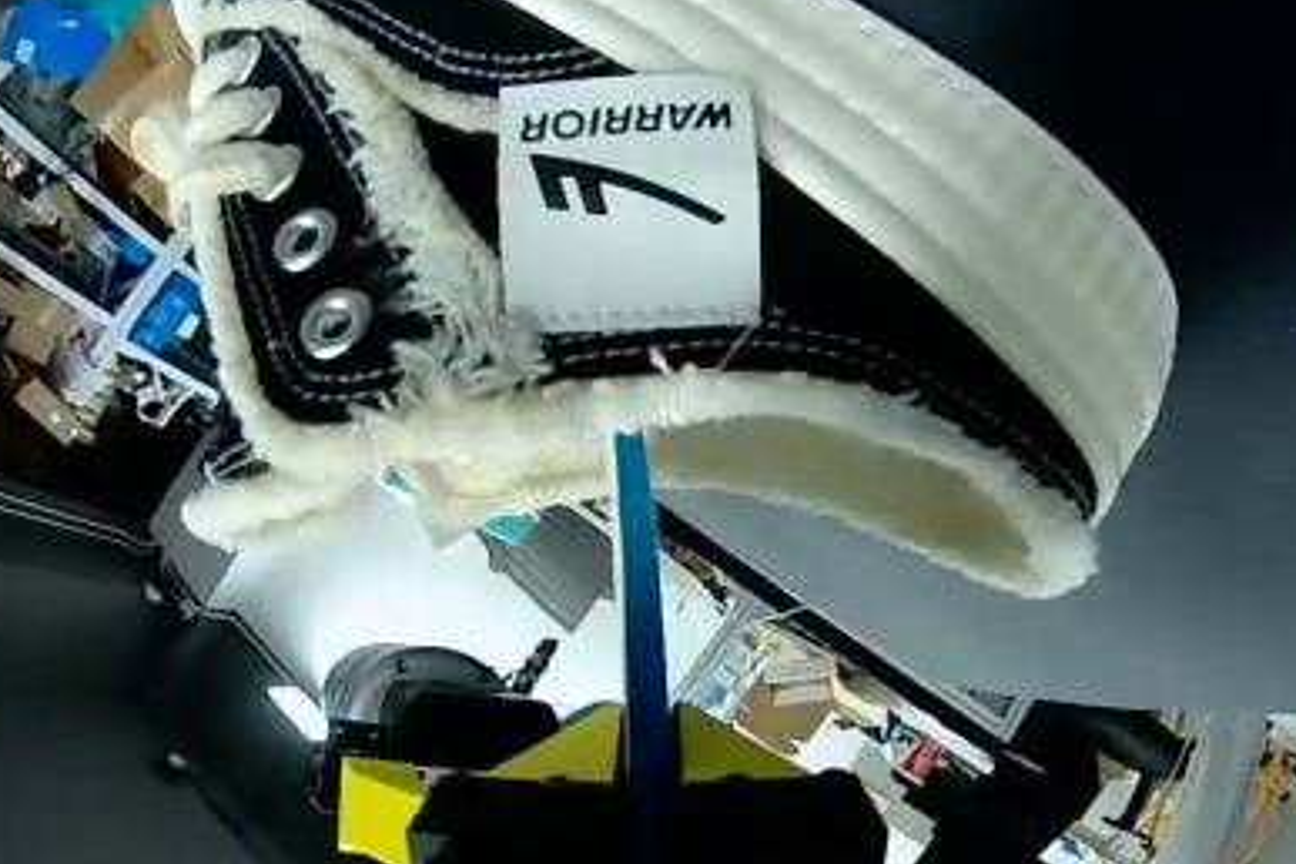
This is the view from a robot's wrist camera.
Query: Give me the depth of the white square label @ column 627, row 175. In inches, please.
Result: 3.5 inches from the camera.
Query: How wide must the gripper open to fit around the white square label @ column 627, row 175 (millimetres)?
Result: Close to 34 millimetres.
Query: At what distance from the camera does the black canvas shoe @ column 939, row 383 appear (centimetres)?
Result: Estimated at 8.8 centimetres.
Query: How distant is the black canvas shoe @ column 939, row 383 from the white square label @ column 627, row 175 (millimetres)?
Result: Close to 50 millimetres.
